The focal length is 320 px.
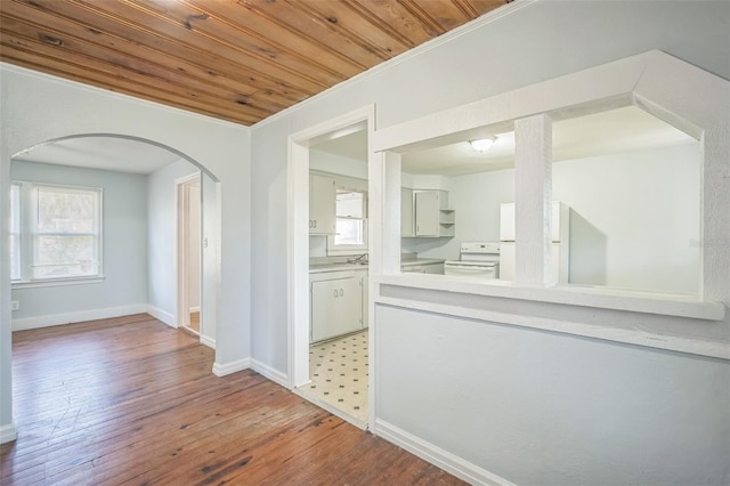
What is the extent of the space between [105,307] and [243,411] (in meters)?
4.36

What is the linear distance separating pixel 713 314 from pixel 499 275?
371 centimetres

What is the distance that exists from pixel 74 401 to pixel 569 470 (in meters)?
3.56

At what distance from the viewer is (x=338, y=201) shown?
493 cm

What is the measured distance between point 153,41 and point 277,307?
2165 mm

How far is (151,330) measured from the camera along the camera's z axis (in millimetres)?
4707

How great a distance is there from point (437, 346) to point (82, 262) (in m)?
5.95

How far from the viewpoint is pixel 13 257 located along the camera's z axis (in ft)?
15.3

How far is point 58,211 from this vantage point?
4977 mm

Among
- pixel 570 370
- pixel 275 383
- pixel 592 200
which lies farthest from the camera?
pixel 592 200

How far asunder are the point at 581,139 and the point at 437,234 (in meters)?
2.45

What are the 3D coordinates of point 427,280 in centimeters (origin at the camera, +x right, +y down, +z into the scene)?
(37, 22, 193)

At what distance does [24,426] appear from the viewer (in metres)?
2.32

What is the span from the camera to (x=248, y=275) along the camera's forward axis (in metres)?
3.39

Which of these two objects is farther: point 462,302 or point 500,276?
point 500,276

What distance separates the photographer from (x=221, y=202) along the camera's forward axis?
3199mm

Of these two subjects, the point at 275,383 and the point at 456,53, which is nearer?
the point at 456,53

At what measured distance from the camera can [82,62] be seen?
6.86 feet

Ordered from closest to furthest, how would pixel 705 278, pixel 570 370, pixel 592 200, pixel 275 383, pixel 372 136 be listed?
pixel 705 278
pixel 570 370
pixel 372 136
pixel 275 383
pixel 592 200

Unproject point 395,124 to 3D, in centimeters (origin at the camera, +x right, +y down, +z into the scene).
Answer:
(19, -75, 207)

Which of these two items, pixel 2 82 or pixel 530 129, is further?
pixel 2 82

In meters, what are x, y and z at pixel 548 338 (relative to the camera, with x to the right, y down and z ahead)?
(0.85, 0.44, 1.50)

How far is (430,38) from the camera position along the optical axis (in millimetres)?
1859
